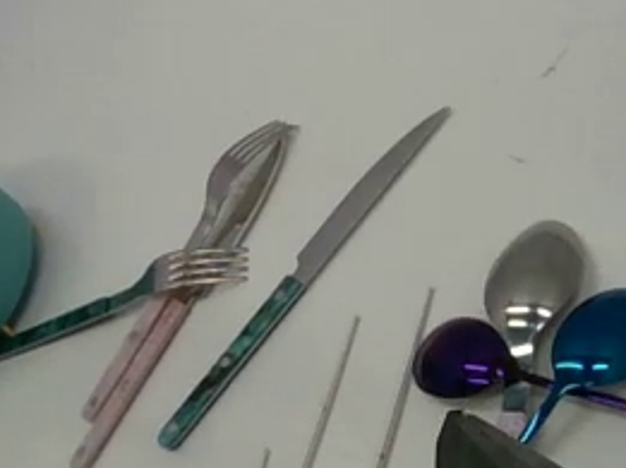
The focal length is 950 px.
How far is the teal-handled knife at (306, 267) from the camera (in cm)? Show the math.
Actual span: about 22.4 cm
Edges: (162, 446), (429, 115)
Span in pixels = sqrt((429 - 162)^2 + (446 - 115)^2) = 425 px
Depth = focal length * actual span / span in pixels = 950 * 22.4 / 425 = 50.1 cm
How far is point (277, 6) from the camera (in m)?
0.621
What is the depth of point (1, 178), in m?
0.738
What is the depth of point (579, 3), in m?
0.470
